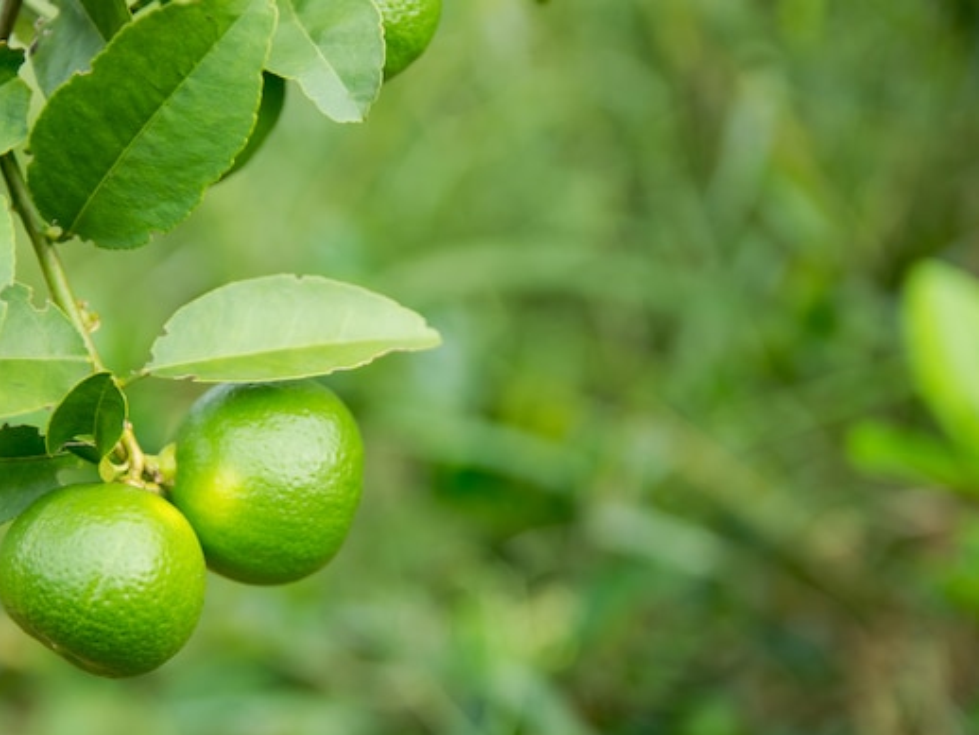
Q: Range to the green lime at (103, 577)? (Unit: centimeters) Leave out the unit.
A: 49.4
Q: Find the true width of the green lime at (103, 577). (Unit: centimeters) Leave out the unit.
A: 4.7
